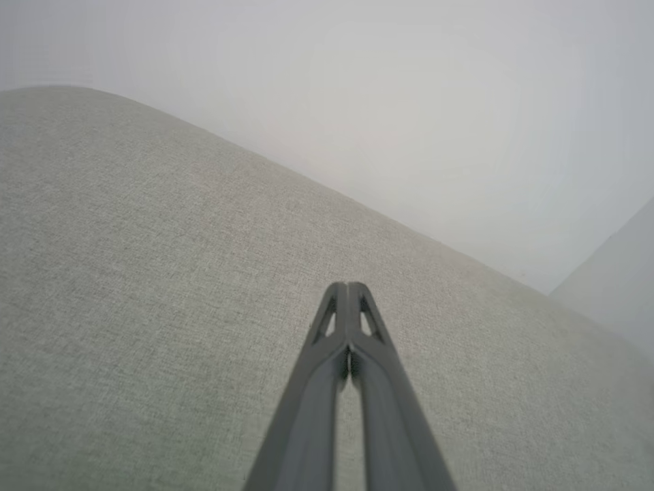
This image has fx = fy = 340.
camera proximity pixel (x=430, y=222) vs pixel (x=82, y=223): Pixel (x=82, y=223).
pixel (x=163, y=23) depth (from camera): 20.9 inches.
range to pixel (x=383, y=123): 23.2 inches.
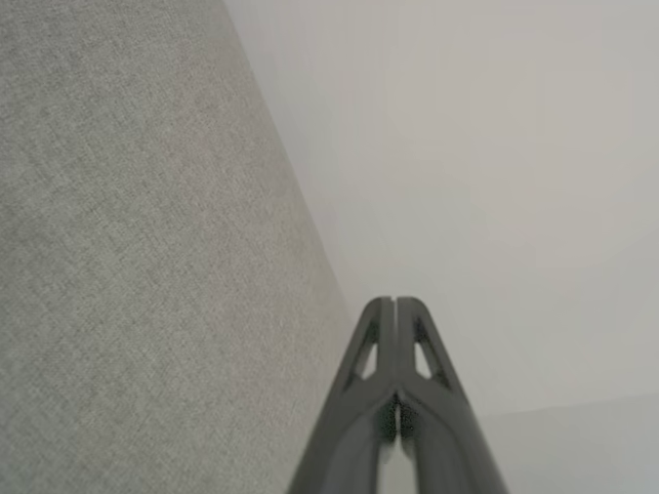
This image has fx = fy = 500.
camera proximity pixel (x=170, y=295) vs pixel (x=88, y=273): Pixel (x=88, y=273).
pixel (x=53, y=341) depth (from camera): 7.3 inches.
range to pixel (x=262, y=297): 12.7 inches.
